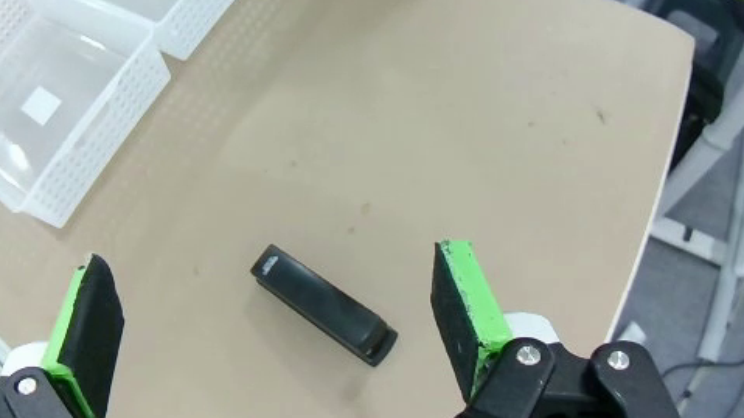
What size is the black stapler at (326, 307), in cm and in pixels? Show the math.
Actual span ~ 11.9 cm
Edges: (258, 258), (388, 351)
Span in pixels = sqrt((388 - 258)**2 + (351 - 258)**2) = 160 px
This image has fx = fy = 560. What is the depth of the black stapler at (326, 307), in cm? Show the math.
Distance = focal length * actual span / span in pixels = 560 * 11.9 / 160 = 41.6 cm
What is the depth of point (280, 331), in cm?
42.2
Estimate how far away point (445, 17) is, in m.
0.544
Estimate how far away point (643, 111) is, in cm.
45.9
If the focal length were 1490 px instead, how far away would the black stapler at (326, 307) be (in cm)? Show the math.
Distance = focal length * actual span / span in pixels = 1490 * 11.9 / 160 = 110.8 cm
